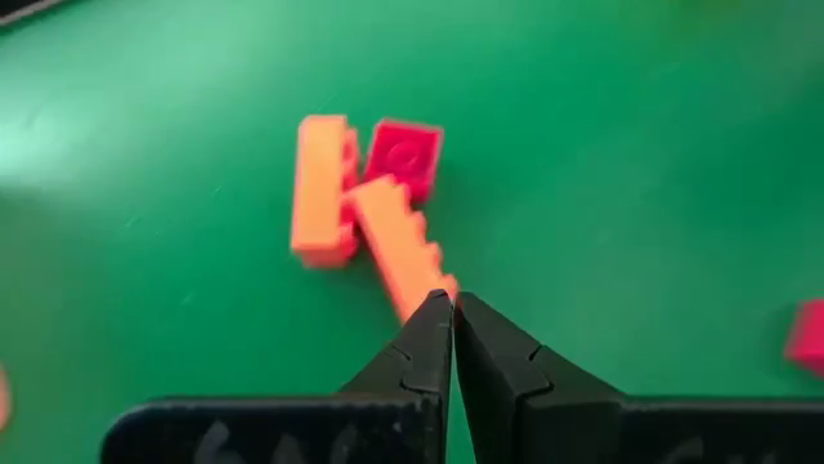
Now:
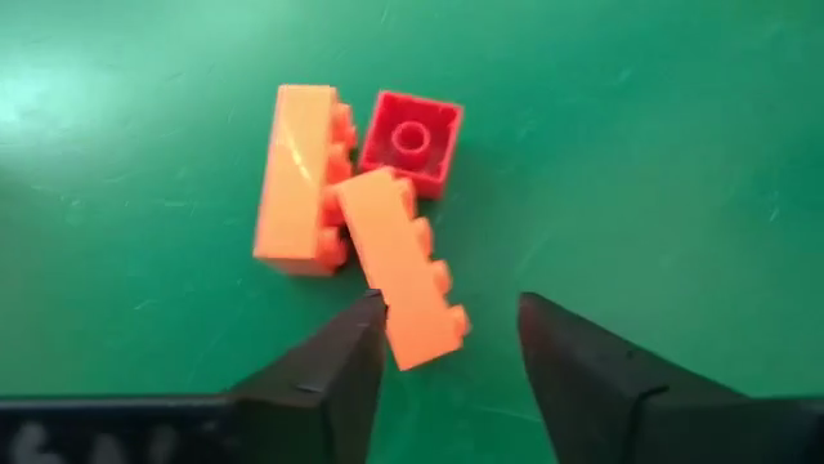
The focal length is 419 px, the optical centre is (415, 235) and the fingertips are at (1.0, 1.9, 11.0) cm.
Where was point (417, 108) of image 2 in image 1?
[407, 133]
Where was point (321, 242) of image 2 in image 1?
[340, 236]
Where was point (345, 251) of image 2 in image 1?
[357, 244]
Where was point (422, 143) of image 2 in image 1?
[412, 158]
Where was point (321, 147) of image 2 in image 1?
[337, 162]
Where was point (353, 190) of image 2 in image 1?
[365, 192]
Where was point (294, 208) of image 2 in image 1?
[319, 209]
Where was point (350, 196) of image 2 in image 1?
[363, 197]
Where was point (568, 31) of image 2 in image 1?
[515, 73]
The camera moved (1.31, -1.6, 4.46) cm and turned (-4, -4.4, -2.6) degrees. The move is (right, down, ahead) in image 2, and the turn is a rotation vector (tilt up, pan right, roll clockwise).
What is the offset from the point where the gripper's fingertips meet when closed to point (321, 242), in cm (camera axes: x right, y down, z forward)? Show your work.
Match in image 1: (340, 236)
Lens distortion: small
Without the rotation = (340, 236) rotated by (4, 4.4, 2.6) degrees = (373, 204)
Parallax in x = 373 - 321 = 52 px
Pixels from centre = 373 - 415 = -42 px
Depth = (focal length * move right - pixels from centre * move ahead) / parallax = (419 * 1.31 - (-42) * 4.46) / 52 = (548.89 - (-187.32)) / 52 = 736.21 / 52 = 14.2 cm
Right of the camera = (x - centre x) * depth / focal length = (321 - 415) * 14.2 / 419 = -3.2 cm
Down from the camera = (y - centre y) * depth / focal length = (242 - 235) * 14.2 / 419 = 0.2 cm
From the fingertips = (right, down, depth) - fingertips = (-3.2, 0.2, 14.2) - (1.0, 1.9, 11.0) = (-4.2, -1.7, 3.2) cm
Would the fingertips close on that exact spot? no
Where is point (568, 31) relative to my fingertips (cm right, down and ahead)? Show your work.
Match in image 1: (515, 73)
Lens distortion: small
Without the rotation = (515, 73) rotated by (4, 4.4, 2.6) degrees = (562, 40)
Parallax in y = 40 - 31 = 9 px, too small to triangulate
Depth ~ 19.6 cm
Right of the camera ~ 7.2 cm
Down from the camera ~ -9.7 cm
From the fingertips = (right, down, depth) - fingertips = (7.2, -9.7, 19.6) - (1.0, 1.9, 11.0) = (6.2, -11.6, 8.6) cm
Would the fingertips close on that exact spot? no
